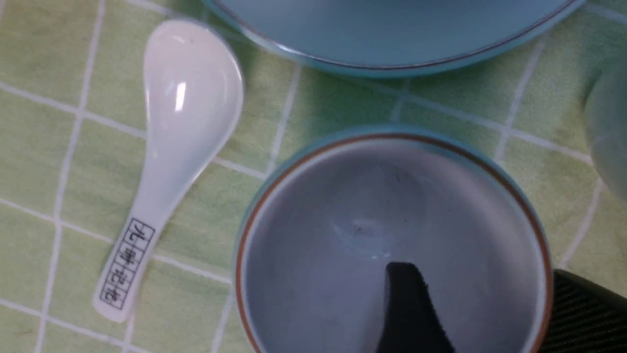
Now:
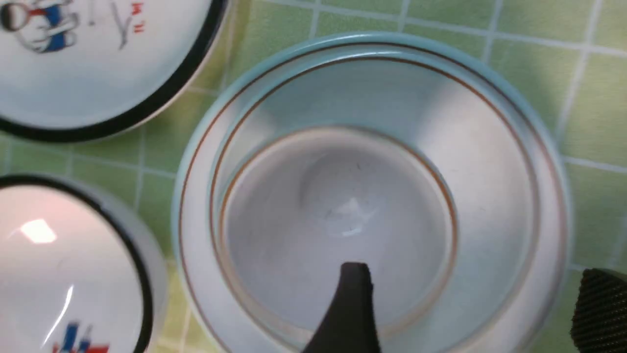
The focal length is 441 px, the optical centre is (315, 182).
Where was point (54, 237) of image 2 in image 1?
out of view
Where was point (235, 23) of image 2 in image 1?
out of view
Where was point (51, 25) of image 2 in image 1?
out of view
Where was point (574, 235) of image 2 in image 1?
out of view
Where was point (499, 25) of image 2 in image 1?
out of view
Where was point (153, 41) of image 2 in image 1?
out of view
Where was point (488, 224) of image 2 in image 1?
out of view
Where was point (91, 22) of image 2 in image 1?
out of view
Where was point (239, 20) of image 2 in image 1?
out of view
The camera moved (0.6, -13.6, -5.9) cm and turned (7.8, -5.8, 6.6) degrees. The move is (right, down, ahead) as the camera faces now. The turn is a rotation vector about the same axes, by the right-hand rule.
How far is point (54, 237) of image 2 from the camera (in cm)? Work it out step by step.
Match in image 1: out of view, so can't triangulate
Estimated depth ~ 21.4 cm
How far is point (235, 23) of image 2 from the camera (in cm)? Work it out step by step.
Match in image 1: out of view, so can't triangulate
Estimated depth ~ 20.9 cm
